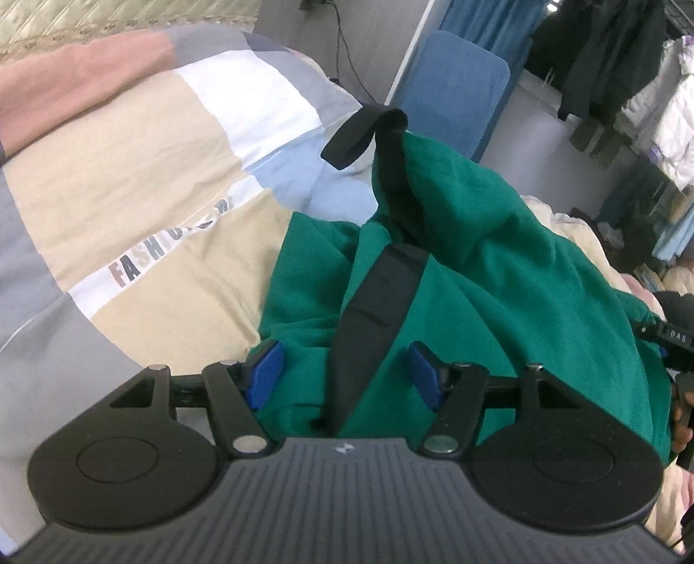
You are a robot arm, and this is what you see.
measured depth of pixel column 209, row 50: 358 mm
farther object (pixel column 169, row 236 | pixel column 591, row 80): Pixel column 591, row 80
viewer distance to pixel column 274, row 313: 233 mm
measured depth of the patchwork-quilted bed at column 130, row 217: 244 mm
